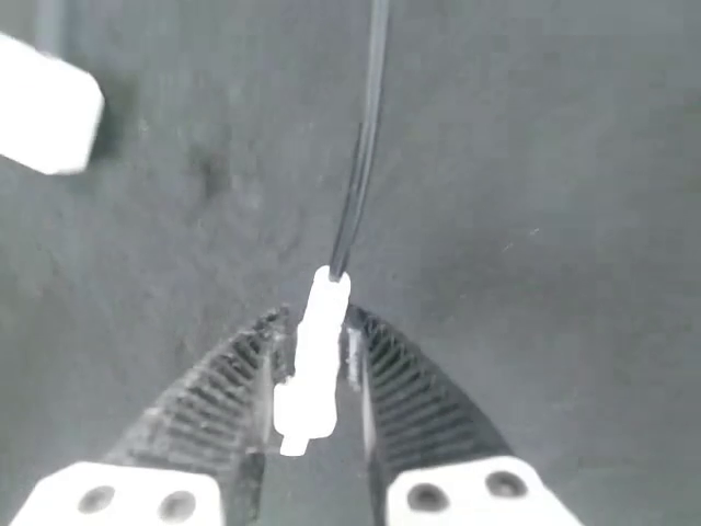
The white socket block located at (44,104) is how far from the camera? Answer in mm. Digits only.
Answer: 156
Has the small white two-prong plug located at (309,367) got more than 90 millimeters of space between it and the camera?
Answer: yes
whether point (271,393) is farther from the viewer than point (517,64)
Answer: no
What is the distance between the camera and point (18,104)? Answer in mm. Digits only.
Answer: 155
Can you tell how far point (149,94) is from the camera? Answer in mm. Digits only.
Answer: 168
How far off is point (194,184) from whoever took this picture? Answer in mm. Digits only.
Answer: 178
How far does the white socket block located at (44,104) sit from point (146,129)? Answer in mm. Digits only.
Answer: 30
